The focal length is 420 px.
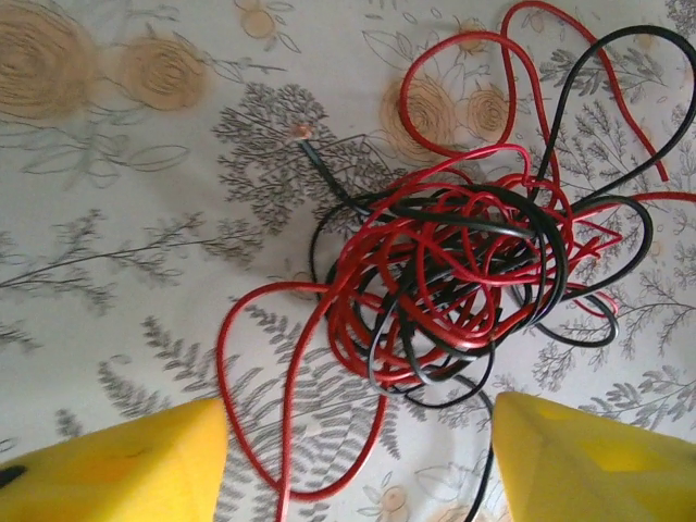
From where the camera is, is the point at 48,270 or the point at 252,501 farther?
the point at 252,501

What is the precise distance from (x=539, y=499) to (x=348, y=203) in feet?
0.41

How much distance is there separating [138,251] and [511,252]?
0.444ft

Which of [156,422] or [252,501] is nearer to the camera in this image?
[156,422]

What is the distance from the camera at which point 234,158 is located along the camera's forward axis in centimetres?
15.9

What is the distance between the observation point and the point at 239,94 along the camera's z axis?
0.527 ft

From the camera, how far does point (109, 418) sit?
0.14 m

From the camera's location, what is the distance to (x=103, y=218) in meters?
0.14

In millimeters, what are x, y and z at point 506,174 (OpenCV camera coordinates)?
(71, -40, 195)

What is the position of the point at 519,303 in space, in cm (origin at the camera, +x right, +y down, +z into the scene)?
(8.1, 2.0, 20.4)

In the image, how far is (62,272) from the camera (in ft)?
0.44

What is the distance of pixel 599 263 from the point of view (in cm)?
23.3

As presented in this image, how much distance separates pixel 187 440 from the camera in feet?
0.24

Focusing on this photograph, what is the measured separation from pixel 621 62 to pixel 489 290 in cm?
19.7

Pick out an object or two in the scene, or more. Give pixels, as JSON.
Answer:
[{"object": "knot", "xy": [458, 283]}]

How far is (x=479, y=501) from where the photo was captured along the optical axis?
0.19m

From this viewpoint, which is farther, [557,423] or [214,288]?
[214,288]
